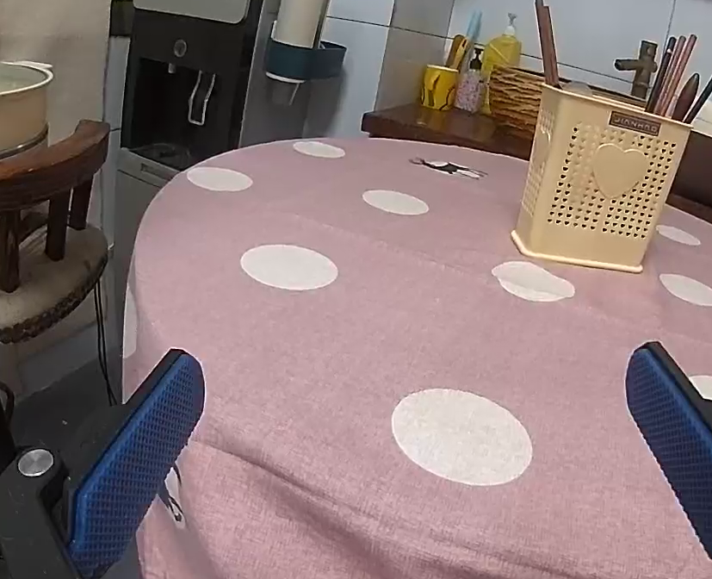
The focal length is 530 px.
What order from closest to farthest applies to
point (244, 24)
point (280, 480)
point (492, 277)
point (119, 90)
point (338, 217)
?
1. point (280, 480)
2. point (492, 277)
3. point (338, 217)
4. point (244, 24)
5. point (119, 90)

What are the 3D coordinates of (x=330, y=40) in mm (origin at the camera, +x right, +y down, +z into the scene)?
(-66, -538, 1064)

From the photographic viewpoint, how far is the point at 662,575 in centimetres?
17.1

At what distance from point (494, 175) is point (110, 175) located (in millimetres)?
844

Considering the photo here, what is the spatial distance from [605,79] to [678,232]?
76.5cm

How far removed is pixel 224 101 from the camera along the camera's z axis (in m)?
0.91

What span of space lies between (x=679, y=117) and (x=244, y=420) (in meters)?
0.45

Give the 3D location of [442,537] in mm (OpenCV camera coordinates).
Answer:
(31, 101, 194)

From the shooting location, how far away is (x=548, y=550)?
0.19 m

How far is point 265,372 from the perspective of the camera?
0.27 m

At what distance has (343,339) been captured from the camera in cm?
31.3

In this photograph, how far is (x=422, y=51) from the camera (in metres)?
1.19

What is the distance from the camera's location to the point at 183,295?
1.067ft

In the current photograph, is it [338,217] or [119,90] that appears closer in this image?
[338,217]

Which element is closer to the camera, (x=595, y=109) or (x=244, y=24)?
(x=595, y=109)

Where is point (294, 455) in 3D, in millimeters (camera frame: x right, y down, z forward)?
(-28, 73, 225)

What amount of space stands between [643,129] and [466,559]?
0.39 m

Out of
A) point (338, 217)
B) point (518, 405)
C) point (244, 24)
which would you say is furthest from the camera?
point (244, 24)

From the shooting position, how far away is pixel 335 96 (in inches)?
43.68

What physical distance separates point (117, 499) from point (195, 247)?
0.32m

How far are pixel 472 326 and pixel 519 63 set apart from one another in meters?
1.17

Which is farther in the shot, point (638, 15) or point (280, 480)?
point (638, 15)

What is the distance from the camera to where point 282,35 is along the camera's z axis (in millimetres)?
871
